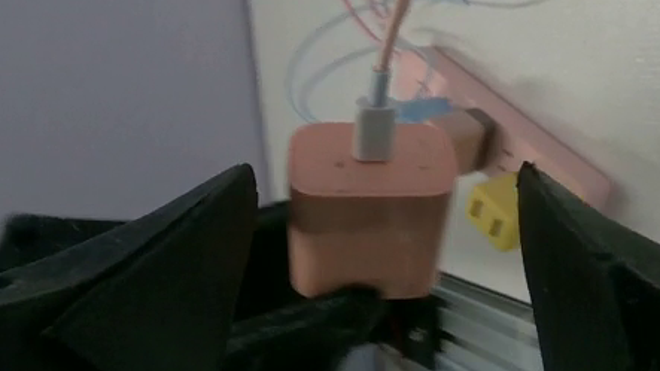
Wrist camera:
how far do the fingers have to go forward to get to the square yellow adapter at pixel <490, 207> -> 9.1 centimetres.
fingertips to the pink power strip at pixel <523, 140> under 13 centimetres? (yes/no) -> No.
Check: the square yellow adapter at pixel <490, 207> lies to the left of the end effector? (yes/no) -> No.
